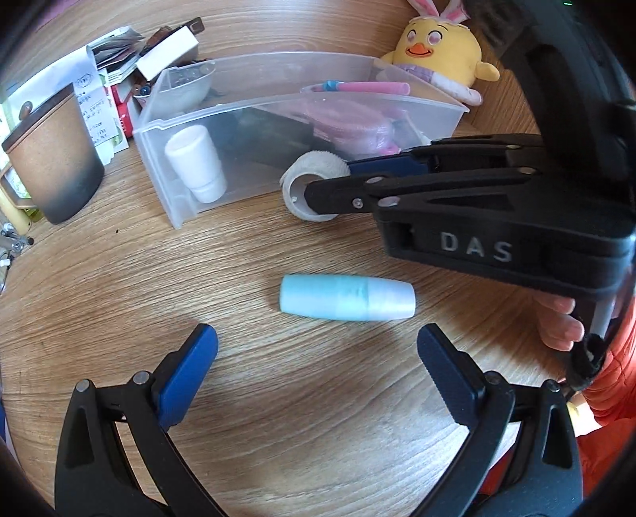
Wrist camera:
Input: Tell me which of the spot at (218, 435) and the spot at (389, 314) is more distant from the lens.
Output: spot at (389, 314)
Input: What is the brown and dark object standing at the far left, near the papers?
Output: A round canister with a knobbed lid
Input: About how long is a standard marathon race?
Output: About 42 kilometres, or 26 miles
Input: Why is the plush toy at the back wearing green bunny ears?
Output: The ears aren't green; they're pink and white.
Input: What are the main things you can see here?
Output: Robot grippers, a light blue tube, a clear plastic bin, a roll of tape, a plush toy, a lidded canister and papers
